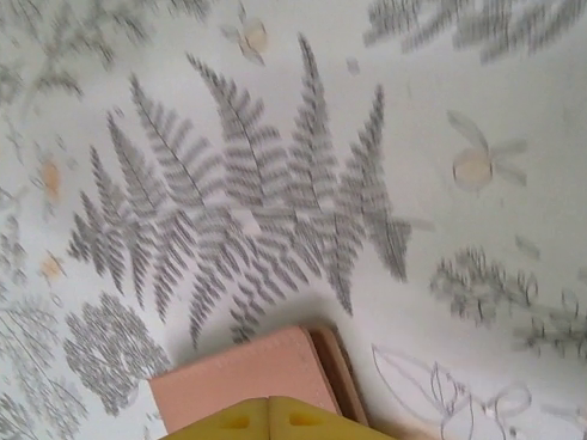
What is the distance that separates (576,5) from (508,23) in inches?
0.48

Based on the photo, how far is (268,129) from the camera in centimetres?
14.2

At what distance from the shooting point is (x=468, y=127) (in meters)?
0.112

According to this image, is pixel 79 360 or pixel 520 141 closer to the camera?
pixel 520 141

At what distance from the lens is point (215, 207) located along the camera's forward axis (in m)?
0.157

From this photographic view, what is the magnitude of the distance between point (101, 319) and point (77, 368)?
3.8 centimetres

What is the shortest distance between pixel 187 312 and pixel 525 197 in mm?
118

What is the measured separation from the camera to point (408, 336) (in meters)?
0.126

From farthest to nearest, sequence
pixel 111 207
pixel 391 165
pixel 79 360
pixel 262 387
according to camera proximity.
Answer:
pixel 79 360, pixel 111 207, pixel 262 387, pixel 391 165

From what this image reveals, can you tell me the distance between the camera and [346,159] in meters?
0.130

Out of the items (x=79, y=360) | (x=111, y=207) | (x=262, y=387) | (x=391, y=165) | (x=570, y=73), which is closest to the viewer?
(x=570, y=73)

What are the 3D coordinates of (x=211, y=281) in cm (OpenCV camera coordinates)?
(-2.9, 2.2, 16.2)

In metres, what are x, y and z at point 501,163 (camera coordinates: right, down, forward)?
(0.047, -0.013, 0.109)

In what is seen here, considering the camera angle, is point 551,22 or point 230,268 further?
point 230,268

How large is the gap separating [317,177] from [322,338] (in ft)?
0.157

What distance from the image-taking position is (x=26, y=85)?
8.22 inches

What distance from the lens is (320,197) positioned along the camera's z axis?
13.5cm

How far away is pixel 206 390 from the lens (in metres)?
0.158

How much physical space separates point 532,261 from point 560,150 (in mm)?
25

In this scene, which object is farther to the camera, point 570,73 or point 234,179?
point 234,179

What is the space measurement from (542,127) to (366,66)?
0.044 m

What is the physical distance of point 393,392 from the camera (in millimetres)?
130

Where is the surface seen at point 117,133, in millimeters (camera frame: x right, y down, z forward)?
(-68, -34, 179)
